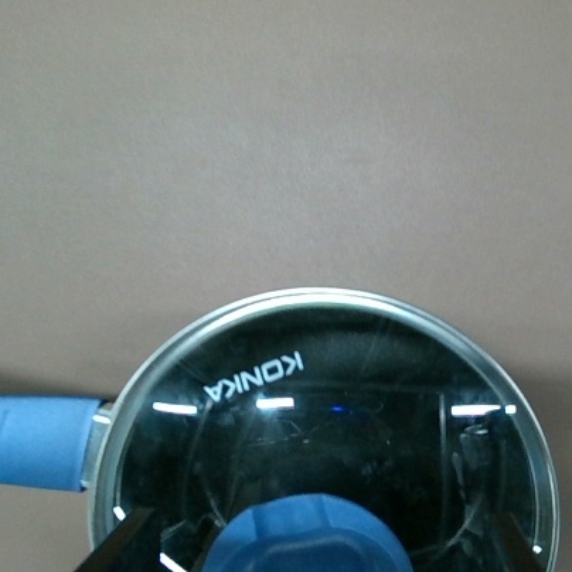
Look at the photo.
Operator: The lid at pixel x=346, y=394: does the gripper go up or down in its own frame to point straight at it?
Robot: Move the gripper up.
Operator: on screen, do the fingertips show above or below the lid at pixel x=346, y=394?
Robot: In the frame, the fingertips are below the lid at pixel x=346, y=394.
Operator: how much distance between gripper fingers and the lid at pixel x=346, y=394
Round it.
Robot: The gap is 4cm.
